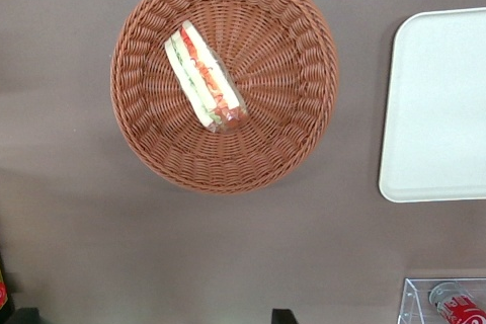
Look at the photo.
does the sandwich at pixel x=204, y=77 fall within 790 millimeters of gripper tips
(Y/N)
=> Y
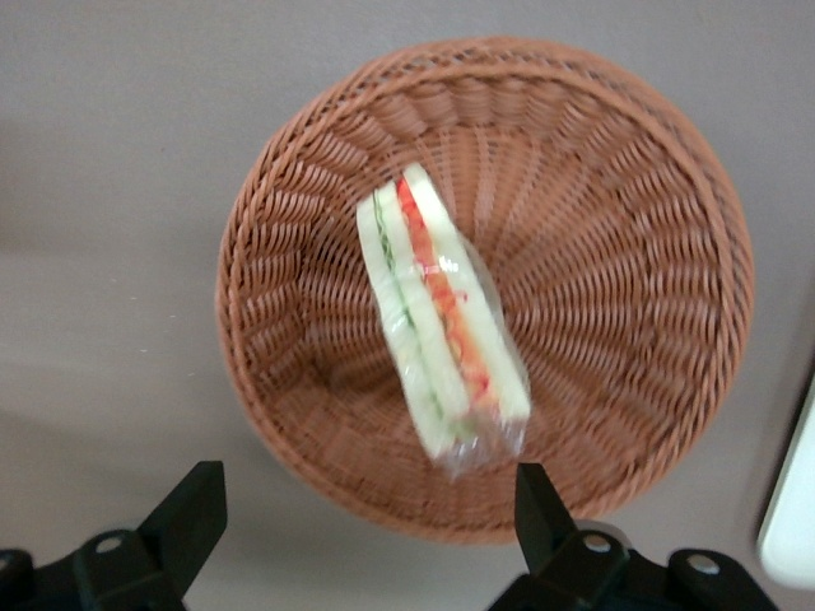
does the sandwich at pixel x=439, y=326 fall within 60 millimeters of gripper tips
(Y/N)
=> N
